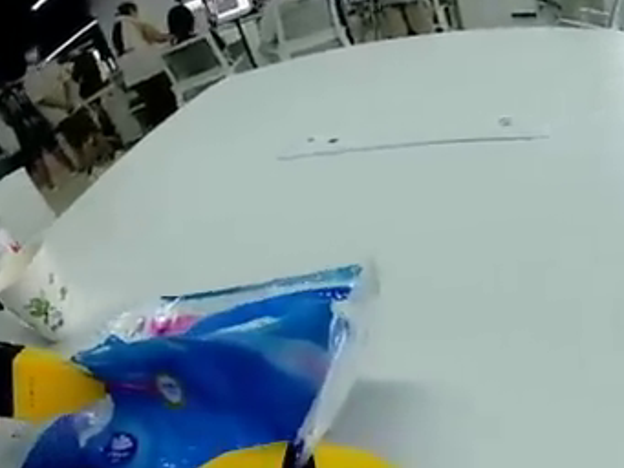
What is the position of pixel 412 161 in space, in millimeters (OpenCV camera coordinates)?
(98, -70, 362)

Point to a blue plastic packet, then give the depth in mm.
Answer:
(218, 368), 127 mm

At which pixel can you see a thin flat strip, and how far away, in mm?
(399, 145), 398 mm

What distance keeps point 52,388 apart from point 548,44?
2.783 ft

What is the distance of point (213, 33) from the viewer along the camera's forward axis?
2.407 m

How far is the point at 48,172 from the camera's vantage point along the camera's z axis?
3.715m

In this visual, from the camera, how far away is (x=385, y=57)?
2.348 feet

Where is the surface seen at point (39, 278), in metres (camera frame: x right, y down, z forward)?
(-0.240, 0.036, 0.279)

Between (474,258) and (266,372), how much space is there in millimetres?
177

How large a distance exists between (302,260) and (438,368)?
0.456ft

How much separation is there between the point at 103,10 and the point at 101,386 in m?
5.296

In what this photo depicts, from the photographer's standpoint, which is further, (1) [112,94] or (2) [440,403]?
(1) [112,94]

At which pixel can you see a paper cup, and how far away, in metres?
[43,289], 0.282 metres

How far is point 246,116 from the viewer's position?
2.142ft

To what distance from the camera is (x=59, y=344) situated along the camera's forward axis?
0.993 ft

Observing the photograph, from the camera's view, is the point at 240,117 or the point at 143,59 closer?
the point at 240,117

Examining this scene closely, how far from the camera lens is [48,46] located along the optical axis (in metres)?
3.705

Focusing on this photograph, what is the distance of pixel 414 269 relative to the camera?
0.253 metres

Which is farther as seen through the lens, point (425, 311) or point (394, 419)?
point (425, 311)

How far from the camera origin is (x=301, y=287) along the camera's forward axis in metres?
0.154
